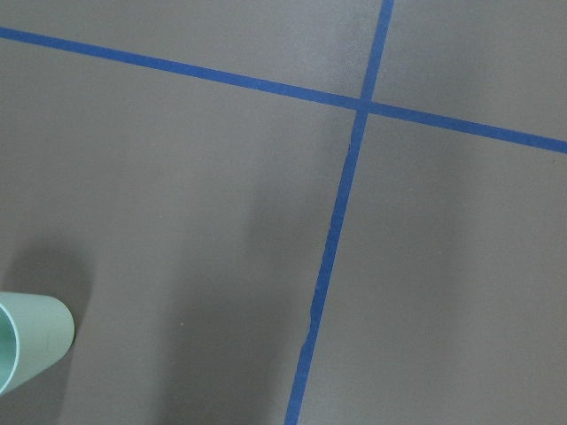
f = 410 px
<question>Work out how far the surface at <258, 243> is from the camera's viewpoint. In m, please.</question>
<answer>0.345</answer>
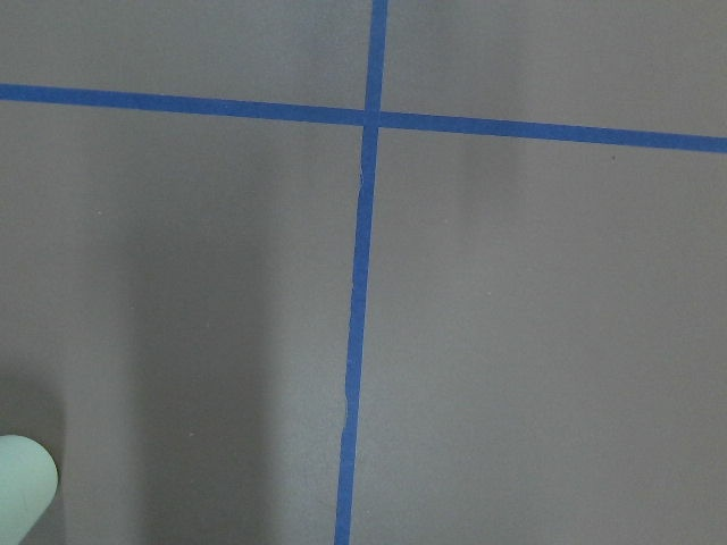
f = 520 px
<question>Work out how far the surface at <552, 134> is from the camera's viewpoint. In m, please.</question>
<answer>0.347</answer>
